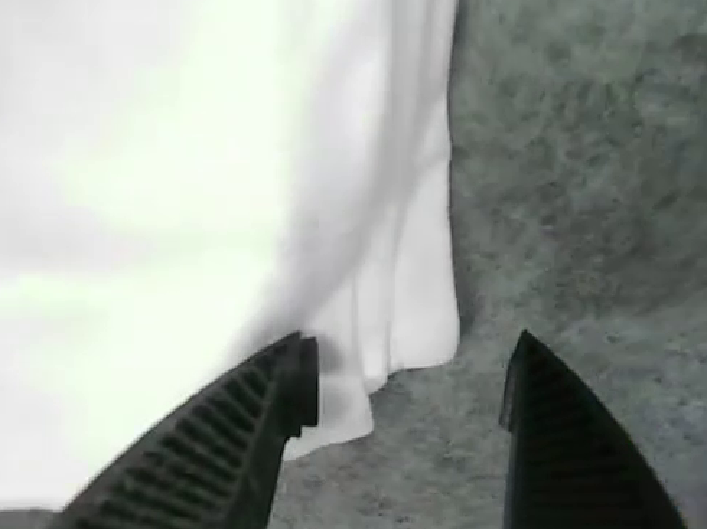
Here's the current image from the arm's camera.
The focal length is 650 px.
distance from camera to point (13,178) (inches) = 4.8
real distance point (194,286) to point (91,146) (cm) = 3.2
